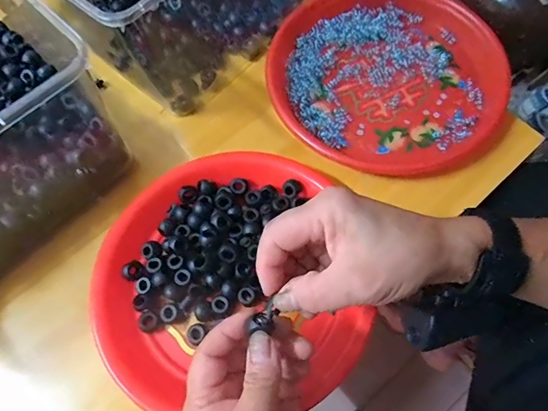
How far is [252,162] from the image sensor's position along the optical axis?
375 millimetres

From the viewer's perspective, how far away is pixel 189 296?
336mm

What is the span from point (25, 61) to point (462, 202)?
465mm

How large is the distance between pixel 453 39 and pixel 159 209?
0.366 m

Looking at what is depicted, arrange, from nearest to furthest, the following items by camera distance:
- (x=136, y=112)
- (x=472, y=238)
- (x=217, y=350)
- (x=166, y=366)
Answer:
(x=472, y=238) < (x=217, y=350) < (x=166, y=366) < (x=136, y=112)

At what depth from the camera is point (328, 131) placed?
0.400m

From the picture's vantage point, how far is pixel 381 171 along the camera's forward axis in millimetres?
367

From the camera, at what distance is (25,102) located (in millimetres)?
269

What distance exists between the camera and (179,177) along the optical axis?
0.373m

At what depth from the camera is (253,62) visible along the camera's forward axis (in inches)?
17.69

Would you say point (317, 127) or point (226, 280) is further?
point (317, 127)

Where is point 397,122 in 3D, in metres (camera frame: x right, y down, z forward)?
(0.128, -0.085, 0.402)

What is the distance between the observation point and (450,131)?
1.285ft

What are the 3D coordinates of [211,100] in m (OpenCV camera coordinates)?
(-0.066, -0.112, 0.439)

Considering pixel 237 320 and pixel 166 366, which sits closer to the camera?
pixel 237 320

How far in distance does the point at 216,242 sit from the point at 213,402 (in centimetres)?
14.4

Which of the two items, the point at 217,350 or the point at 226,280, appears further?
the point at 226,280

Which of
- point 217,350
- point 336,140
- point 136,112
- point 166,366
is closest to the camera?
point 217,350

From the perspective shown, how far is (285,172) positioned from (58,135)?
211 mm

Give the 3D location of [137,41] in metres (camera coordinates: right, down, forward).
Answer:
(-0.146, -0.176, 0.447)

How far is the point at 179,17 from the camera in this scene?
0.456 meters

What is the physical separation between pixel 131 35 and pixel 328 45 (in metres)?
0.212

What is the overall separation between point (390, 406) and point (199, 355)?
2.493ft
